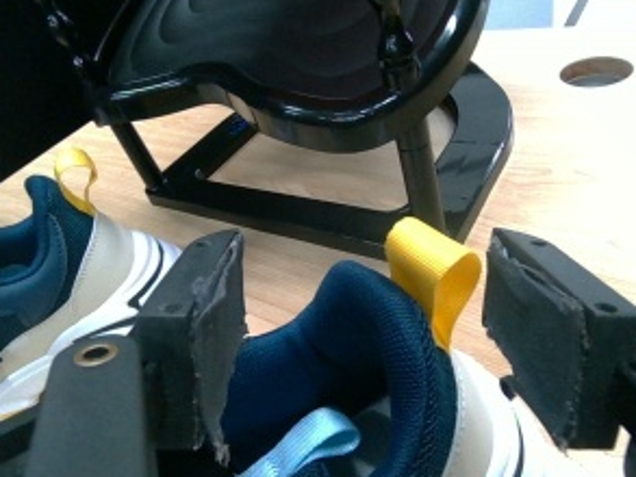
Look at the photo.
**Question:** Is the gap between the camera and pixel (411, 191) smaller than 20 in?
**Answer:** Yes.

**Question:** distance camera pixel (357, 354)
Use inches.
**Answer:** Approx. 5.8 in.

**Question:** Estimate the camera's range to pixel (341, 55). Use inches.
**Answer:** Approx. 8.9 in.

**Question:** Does the camera see pixel (116, 146) at a greater distance than pixel (472, 159)?
**Answer:** Yes.

**Question:** closer to camera: pixel (472, 16) or pixel (422, 443)?
**Answer:** Pixel (422, 443).

**Question:** How far off is pixel (472, 16) from pixel (116, 146)? Use inches.
**Answer:** Approx. 17.0 in.

